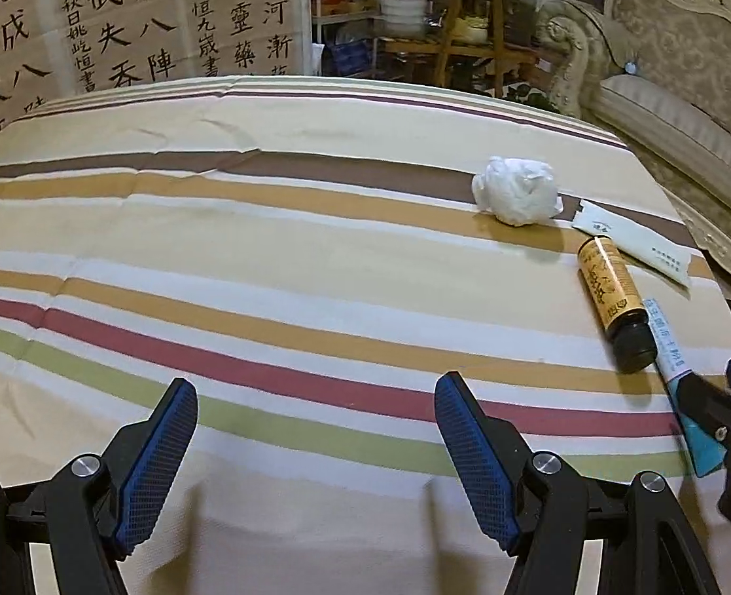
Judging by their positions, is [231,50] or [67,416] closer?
[67,416]

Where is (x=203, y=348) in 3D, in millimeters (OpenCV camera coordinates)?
(-66, 21, 154)

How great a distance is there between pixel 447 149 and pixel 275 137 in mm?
128

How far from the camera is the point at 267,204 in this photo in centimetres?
21.9

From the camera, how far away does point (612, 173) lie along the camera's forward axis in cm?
28.4

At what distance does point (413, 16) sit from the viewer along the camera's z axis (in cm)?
97.7

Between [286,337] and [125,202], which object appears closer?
[286,337]

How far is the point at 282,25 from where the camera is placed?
84.4 cm

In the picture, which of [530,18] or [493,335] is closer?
[493,335]

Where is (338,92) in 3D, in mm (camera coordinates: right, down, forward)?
(-22, -194, 346)

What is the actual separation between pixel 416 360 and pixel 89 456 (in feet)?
0.399

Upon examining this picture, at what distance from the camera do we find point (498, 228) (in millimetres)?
219

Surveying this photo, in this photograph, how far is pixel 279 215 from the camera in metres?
0.213

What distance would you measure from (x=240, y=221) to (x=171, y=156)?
10.7 centimetres

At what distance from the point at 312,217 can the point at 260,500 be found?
147mm

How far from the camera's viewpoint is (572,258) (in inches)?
8.15

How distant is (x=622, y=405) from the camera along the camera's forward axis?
147mm

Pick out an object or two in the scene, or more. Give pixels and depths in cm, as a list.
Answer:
- striped tablecloth (179,248): 19.1 cm
